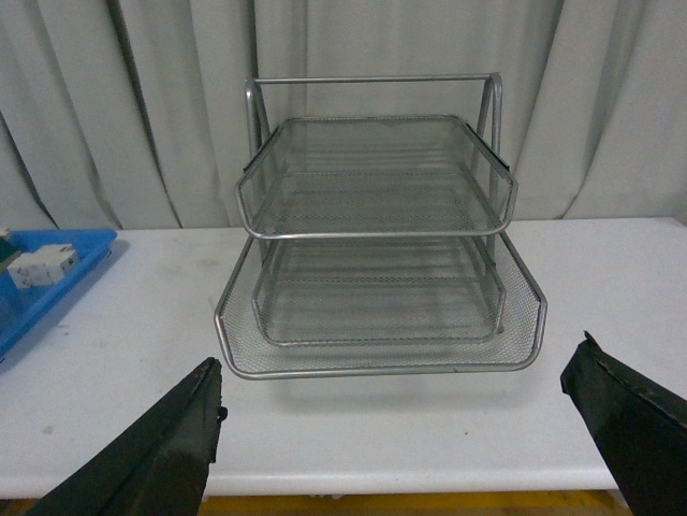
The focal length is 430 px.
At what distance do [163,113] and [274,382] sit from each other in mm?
429

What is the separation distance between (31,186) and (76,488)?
822mm

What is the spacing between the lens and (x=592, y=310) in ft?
1.744

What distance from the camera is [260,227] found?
1.369ft

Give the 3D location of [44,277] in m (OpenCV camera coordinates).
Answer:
(-0.420, 0.021, 0.594)

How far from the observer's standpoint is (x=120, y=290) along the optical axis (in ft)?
1.933

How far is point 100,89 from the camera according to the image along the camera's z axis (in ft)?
1.964

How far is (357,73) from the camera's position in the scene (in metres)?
0.615

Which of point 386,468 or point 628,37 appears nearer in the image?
point 386,468

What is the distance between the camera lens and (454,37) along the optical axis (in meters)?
0.587

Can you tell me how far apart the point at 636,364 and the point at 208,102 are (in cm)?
62.5

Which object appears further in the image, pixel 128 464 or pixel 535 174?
pixel 535 174

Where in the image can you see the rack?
(376, 238)

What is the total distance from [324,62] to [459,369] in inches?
18.60

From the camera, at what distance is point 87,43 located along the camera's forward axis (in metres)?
0.566

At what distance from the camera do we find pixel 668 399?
0.076m

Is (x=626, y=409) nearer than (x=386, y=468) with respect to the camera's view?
Yes

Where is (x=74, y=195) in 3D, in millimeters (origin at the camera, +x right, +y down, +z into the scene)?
(-444, -112, 699)
